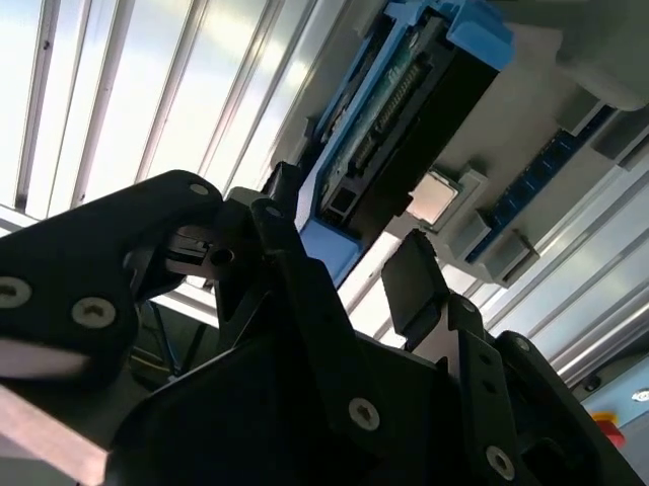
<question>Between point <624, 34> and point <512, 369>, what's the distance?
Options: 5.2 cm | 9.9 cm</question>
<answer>9.9 cm</answer>
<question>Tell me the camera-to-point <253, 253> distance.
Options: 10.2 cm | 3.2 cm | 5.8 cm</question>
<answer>10.2 cm</answer>
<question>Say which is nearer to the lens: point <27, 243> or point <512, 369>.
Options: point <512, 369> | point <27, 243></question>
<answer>point <27, 243></answer>
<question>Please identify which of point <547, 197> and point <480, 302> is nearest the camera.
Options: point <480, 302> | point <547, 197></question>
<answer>point <547, 197></answer>
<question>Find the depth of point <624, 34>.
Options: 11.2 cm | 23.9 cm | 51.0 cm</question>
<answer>11.2 cm</answer>
